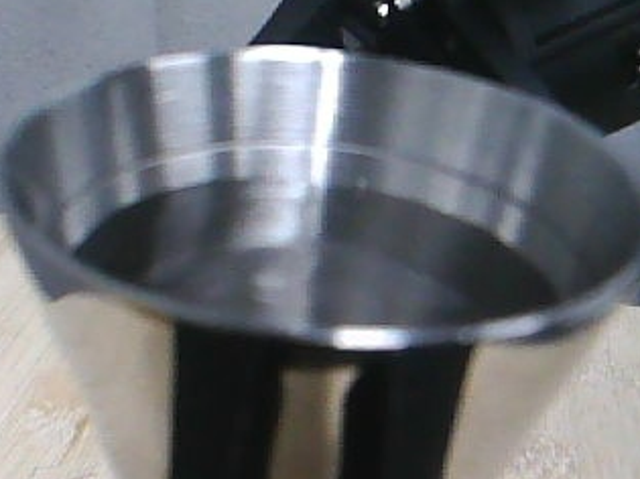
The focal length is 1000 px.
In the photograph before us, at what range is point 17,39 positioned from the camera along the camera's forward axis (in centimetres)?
56.9

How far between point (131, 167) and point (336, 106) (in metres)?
0.020

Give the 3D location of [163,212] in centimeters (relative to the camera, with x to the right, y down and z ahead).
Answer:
(-1.4, -0.2, 9.1)

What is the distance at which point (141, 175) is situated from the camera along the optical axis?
0.291ft

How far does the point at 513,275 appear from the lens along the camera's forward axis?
0.281 feet

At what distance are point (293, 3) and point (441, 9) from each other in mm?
48

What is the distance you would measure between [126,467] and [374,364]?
0.025m

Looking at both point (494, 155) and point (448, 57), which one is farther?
point (448, 57)

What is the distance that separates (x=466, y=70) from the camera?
256 millimetres

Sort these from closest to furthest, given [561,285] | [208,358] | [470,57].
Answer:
[208,358], [561,285], [470,57]

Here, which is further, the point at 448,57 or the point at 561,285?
the point at 448,57

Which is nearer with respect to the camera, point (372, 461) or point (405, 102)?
point (372, 461)

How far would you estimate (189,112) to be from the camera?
0.294ft

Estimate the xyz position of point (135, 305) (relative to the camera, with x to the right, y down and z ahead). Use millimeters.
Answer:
(-10, 4, 54)

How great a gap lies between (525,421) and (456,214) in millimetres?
28

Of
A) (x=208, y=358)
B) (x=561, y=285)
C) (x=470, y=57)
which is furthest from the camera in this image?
(x=470, y=57)

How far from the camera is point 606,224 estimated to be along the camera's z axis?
0.076m

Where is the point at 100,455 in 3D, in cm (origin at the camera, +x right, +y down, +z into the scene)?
(-5.4, 5.3, 24.2)

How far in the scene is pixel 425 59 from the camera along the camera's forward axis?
0.898 feet

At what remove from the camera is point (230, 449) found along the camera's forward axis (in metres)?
0.060

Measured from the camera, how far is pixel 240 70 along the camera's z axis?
9.0cm

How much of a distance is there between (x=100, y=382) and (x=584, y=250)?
0.126ft
